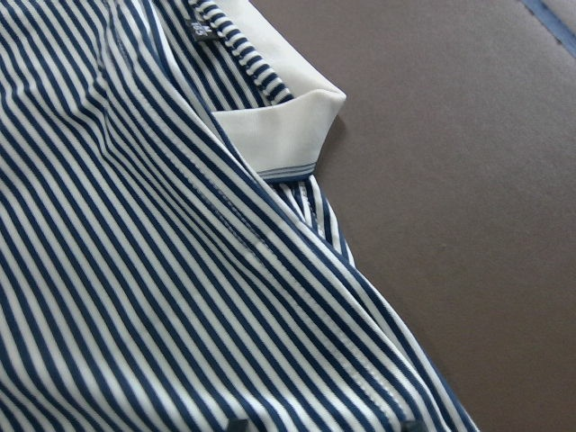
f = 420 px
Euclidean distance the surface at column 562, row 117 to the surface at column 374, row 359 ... 15.2 cm
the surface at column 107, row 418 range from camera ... 15.5 cm
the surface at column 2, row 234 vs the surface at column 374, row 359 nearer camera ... the surface at column 374, row 359
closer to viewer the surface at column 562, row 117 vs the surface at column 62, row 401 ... the surface at column 62, row 401
